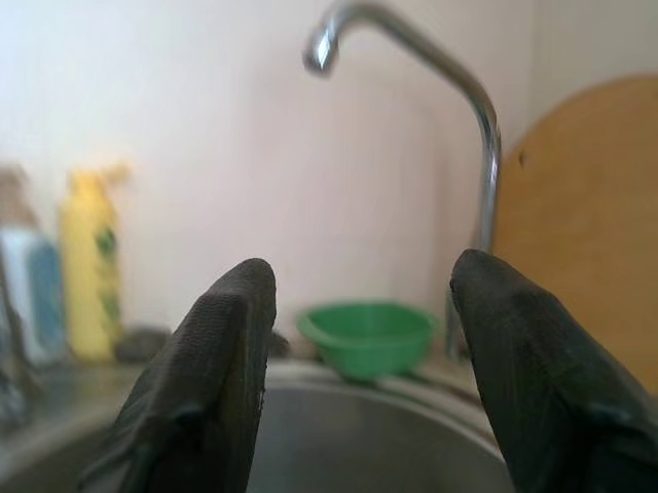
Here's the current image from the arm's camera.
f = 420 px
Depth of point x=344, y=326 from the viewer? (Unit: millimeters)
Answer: ~487 mm
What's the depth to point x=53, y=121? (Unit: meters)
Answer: ~0.44 m
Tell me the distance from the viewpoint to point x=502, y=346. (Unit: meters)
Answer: ~0.07 m
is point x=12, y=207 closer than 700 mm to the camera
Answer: Yes
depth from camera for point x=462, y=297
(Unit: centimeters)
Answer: ~10 cm
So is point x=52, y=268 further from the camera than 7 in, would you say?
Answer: Yes
